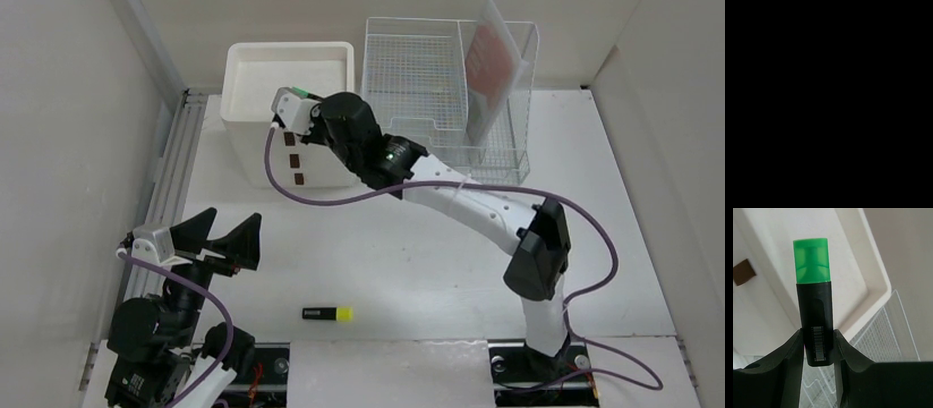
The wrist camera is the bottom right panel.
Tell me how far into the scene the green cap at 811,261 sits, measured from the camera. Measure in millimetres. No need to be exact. About 119 millimetres
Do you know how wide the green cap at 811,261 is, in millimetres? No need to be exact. About 25 millimetres
